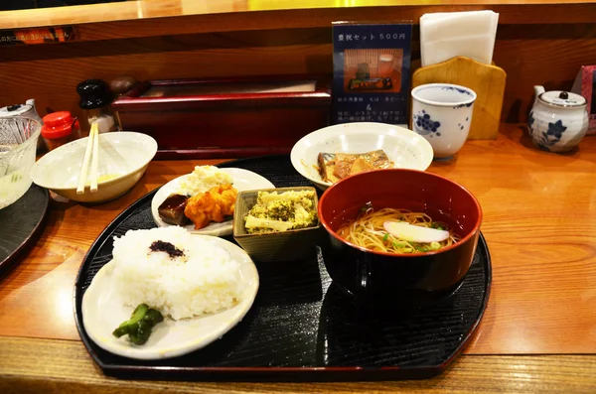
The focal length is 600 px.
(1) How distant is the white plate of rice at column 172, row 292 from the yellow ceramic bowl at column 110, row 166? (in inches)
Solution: Straight-line distance, the yellow ceramic bowl at column 110, row 166 to the white plate of rice at column 172, row 292: 13.5 in.
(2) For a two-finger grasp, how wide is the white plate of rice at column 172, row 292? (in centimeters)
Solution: The real-world width of the white plate of rice at column 172, row 292 is close to 16.7 cm.
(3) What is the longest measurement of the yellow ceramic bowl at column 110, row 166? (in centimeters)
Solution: At its longest, the yellow ceramic bowl at column 110, row 166 measures roughly 16.9 cm.
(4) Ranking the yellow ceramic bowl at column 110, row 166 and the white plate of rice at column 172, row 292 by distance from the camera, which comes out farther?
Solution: Comparing how far the yellow ceramic bowl at column 110, row 166 and the white plate of rice at column 172, row 292 are from the camera, the farther is the yellow ceramic bowl.
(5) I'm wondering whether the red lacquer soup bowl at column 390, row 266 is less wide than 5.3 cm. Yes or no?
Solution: No
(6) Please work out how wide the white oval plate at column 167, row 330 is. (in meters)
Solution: The true width of the white oval plate at column 167, row 330 is 0.155 m.
